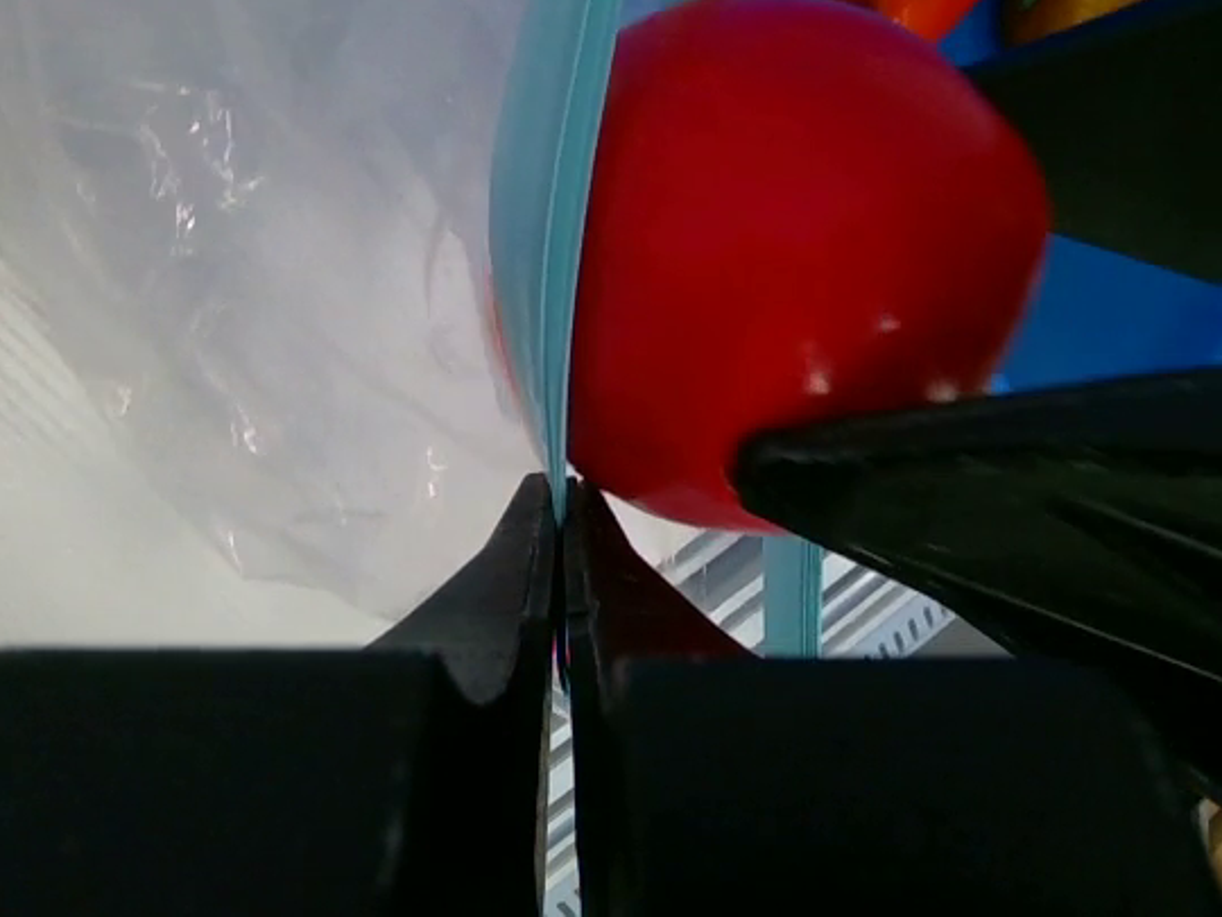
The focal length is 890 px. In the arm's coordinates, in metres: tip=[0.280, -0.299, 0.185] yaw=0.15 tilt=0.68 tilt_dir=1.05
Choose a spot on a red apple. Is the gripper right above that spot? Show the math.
Red apple: pixel (793, 261)
Spot straight below the gripper: (339, 277)
Offset right in the image ≈ 0.014 m
Offset up in the image ≈ 0.045 m
Image right, in the arm's axes = (cos(yaw), sin(yaw)) = (cos(0.15), sin(0.15)) = (0.989, 0.149)
Image up, in the arm's axes = (-sin(yaw), cos(yaw)) = (-0.149, 0.989)
Move = offset right × image right + offset up × image up = 0.014 × (0.989, 0.149) + 0.045 × (-0.149, 0.989) = (0.007, 0.047) m
New position = tip + move = (0.280, -0.299) + (0.007, 0.047) = (0.287, -0.252) m
Length of the move = √(0.007² + 0.047²) = 0.048 m
Lined up (within 0.02 m)? 0.048 ≥ 0.02, so no
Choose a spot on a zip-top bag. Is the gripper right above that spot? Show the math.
Zip-top bag: pixel (236, 193)
Spot straight below the gripper: (339, 277)
Offset right in the image ≈ -0.030 m
Offset up in the image ≈ 0.030 m
Image right, in the arm's axes = (cos(yaw), sin(yaw)) = (cos(0.15), sin(0.15)) = (0.989, 0.149)
Image up, in the arm's axes = (-sin(yaw), cos(yaw)) = (-0.149, 0.989)
Move = offset right × image right + offset up × image up = -0.030 × (0.989, 0.149) + 0.030 × (-0.149, 0.989) = (-0.034, 0.025) m
New position = tip + move = (0.280, -0.299) + (-0.034, 0.025) = (0.246, -0.274) m
Length of the move = √((-0.034)² + 0.025²) = 0.042 m
Lined up (within 0.02 m)? 0.042 ≥ 0.02, so no
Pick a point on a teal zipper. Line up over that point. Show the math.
Teal zipper: pixel (571, 103)
Spot straight below the gripper: (339, 277)
Offset right in the image ≈ -0.004 m
Offset up in the image ≈ 0.063 m
Image right, in the arm's axes = (cos(yaw), sin(yaw)) = (cos(0.15), sin(0.15)) = (0.989, 0.149)
Image up, in the arm's axes = (-sin(yaw), cos(yaw)) = (-0.149, 0.989)
Move = offset right × image right + offset up × image up = -0.004 × (0.989, 0.149) + 0.063 × (-0.149, 0.989) = (-0.013, 0.062) m
New position = tip + move = (0.280, -0.299) + (-0.013, 0.062) = (0.267, -0.237) m
Length of the move = √((-0.013)² + 0.062²) = 0.063 m
Lined up already (within 0.02 m)? 0.063 ≥ 0.02, so no
